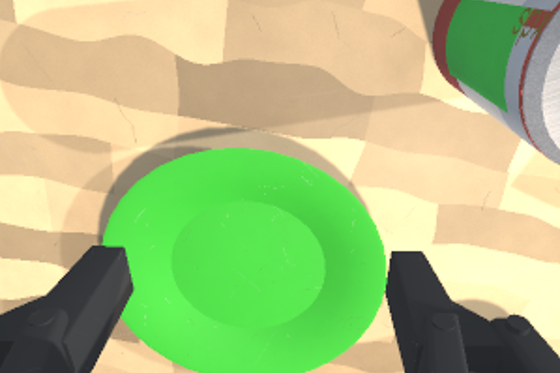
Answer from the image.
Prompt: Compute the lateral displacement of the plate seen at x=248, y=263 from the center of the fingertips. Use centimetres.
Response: left 2.8 cm

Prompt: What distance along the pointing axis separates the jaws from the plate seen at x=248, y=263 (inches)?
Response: about 6.1 in

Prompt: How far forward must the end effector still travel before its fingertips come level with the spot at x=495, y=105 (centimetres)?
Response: about 7.4 cm

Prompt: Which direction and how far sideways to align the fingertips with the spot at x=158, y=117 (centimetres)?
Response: left 7.3 cm

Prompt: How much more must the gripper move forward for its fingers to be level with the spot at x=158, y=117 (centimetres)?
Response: about 16.2 cm

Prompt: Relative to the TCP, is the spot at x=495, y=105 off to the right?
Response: yep

